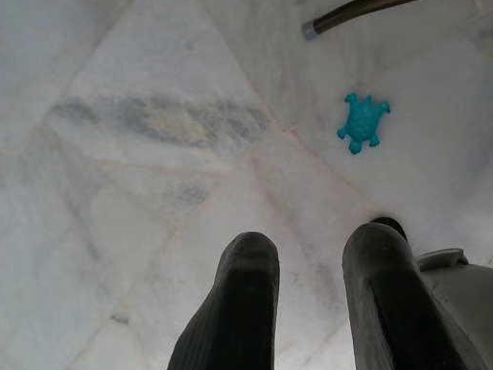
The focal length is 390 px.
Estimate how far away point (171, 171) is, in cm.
65.8
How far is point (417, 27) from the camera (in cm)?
60.4
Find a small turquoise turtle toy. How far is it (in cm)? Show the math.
Pixel: (362, 121)
Edges: (351, 152), (371, 97)
Span in the image = √((371 - 351)² + (152 - 97)²) = 59 px
Real span ≈ 9.0 cm
Depth = focal length × real span / span in the image = 390 × 9.0 / 59 = 59.5 cm
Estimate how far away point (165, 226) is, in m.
0.664
